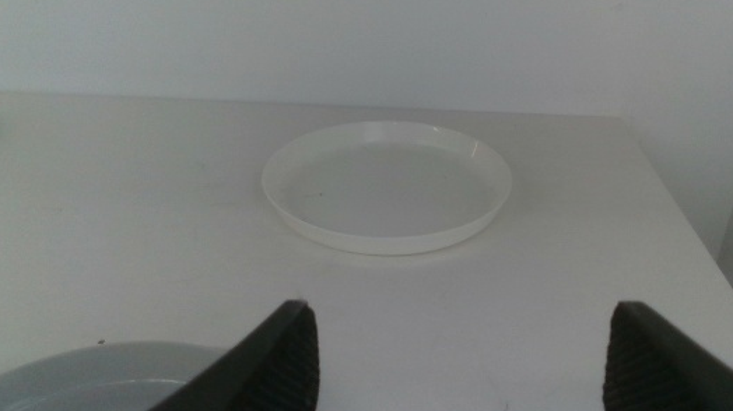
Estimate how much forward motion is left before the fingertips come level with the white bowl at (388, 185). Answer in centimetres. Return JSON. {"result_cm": 36.4}
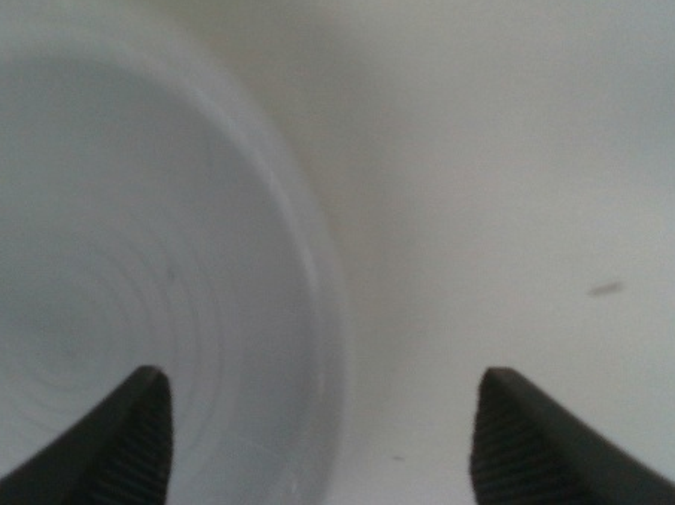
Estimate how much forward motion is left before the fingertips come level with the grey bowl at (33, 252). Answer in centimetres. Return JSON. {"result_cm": 7.9}
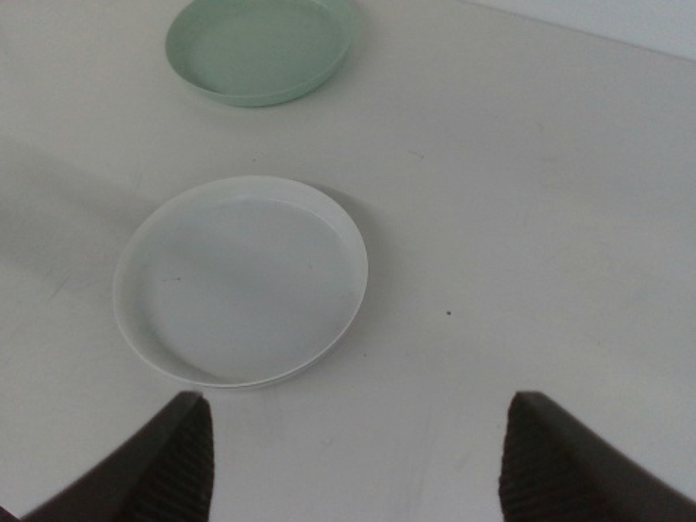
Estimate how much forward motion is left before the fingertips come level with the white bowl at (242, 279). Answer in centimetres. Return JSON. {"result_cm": 35.6}
